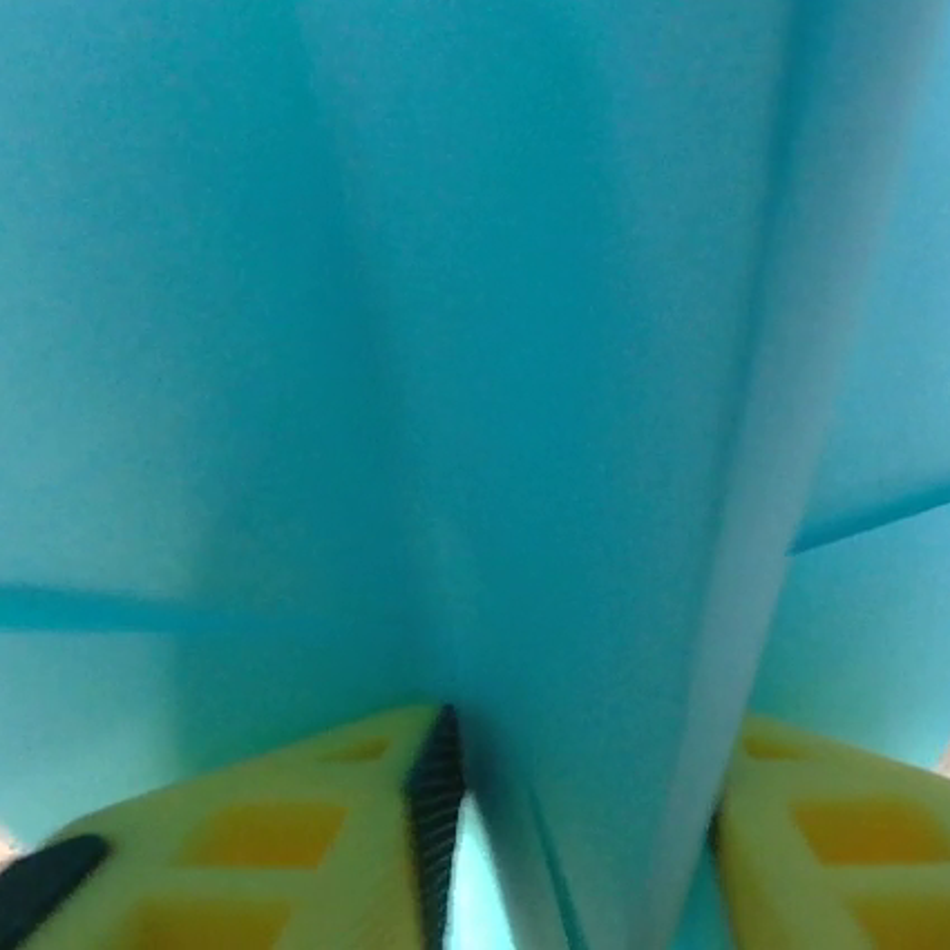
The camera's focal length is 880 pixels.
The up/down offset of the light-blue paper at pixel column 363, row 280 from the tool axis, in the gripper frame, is 0.05 m up.
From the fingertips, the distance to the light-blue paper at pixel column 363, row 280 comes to 0.05 m.
